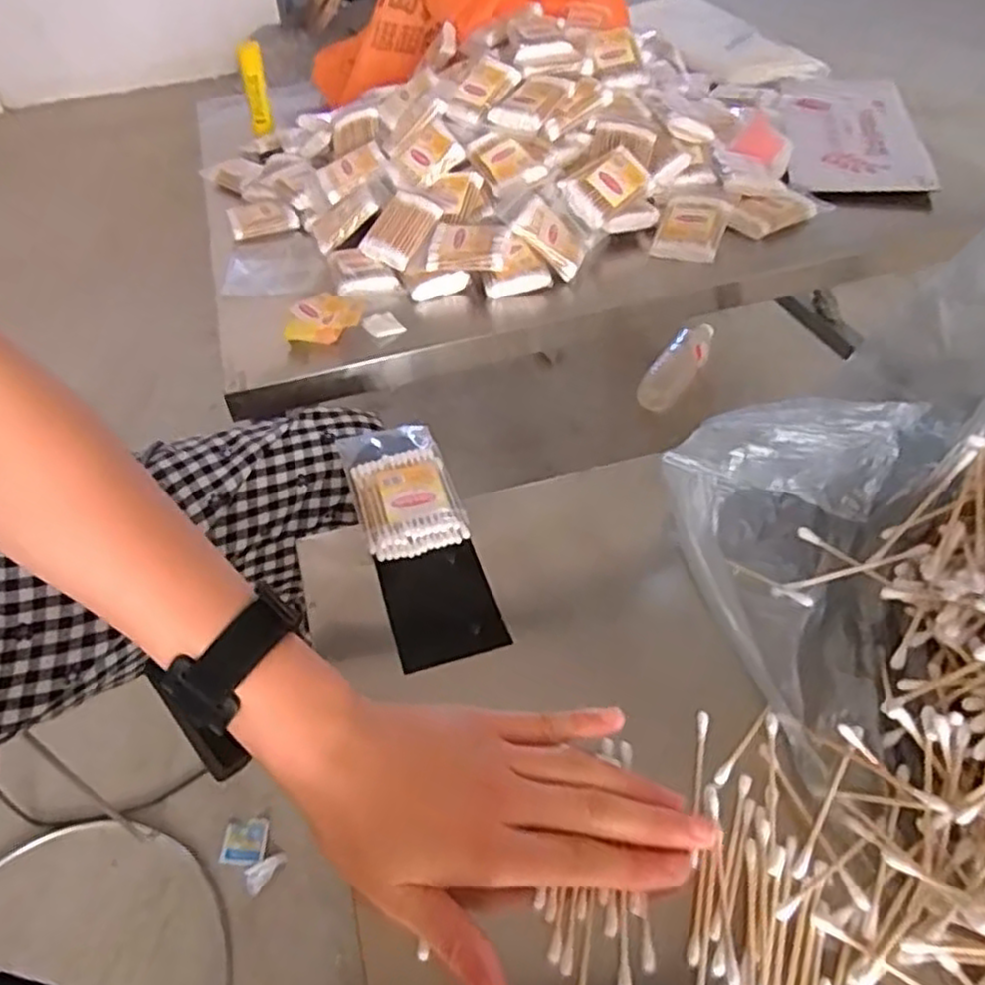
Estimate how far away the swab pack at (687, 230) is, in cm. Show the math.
Opposite edges: (655, 229), (725, 229)
Real span: about 6.5 cm
Apparent span = 725 - 655 = 70 px
Focal length: about 720 px
Depth = focal length * real span / apparent span = 720 * 6.5 / 70 = 66.9 cm
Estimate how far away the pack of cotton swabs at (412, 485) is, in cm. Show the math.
Opposite edges: (383, 430), (420, 556)
Real span: about 8.6 cm
Apparent span = sqrt((420 - 383)^2 + (556 - 430)^2) = 131 px
Depth = focal length * real span / apparent span = 720 * 8.6 / 131 = 47.3 cm
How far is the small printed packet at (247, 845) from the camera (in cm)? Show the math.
Opposite edges: (222, 842), (268, 841)
Real span: about 5.1 cm
Apparent span = sqrt((268 - 222)^2 + (842 - 841)^2) = 46 px
Depth = focal length * real span / apparent span = 720 * 5.1 / 46 = 79.8 cm
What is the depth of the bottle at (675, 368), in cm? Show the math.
Opposite edges: (711, 325), (643, 408)
Real span: about 18.4 cm
Apparent span = sqrt((711 - 643)^2 + (408 - 325)^2) = 107 px
Depth = focal length * real span / apparent span = 720 * 18.4 / 107 = 123.8 cm
